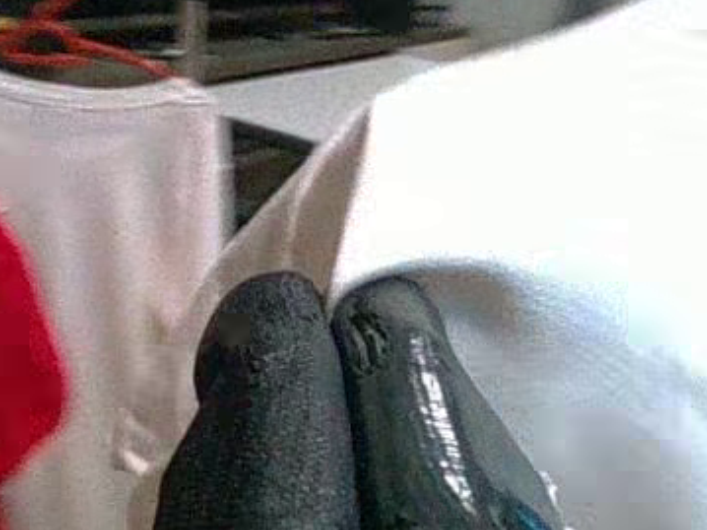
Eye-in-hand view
Operator: Which sits closer to the camera, the spot at pixel <158, 223> or the spot at pixel <544, 274>, in this frame?
A) the spot at pixel <158, 223>
B) the spot at pixel <544, 274>
Robot: B
Operator: Range to the spot at pixel <536, 278>?
A) 9.9cm
B) 7.0cm
Robot: A
Operator: camera to the spot at pixel <552, 302> longer than camera to the spot at pixel <138, 286>?
A) No
B) Yes
Robot: A
Operator: Depth estimate for the spot at pixel <394, 221>, please.
A) 13.2cm
B) 9.3cm
C) 6.5cm
Robot: B
Operator: How much distance separates the camera from the spot at pixel <599, 270>?
A) 20.1cm
B) 7.2cm
C) 14.3cm
D) 10.2cm
Robot: D
